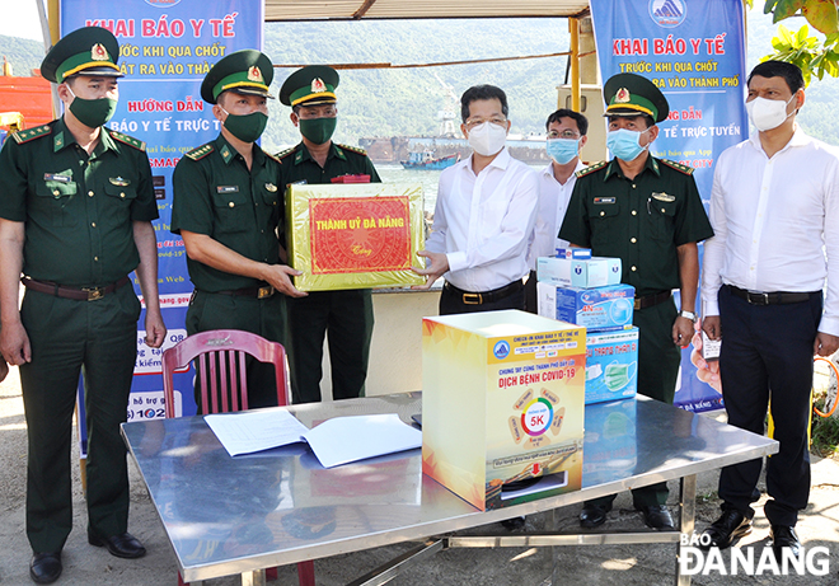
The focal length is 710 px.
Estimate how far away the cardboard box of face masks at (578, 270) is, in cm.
218.7
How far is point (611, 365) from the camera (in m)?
2.164
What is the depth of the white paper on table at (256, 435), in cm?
192.6
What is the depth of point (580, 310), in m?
2.152
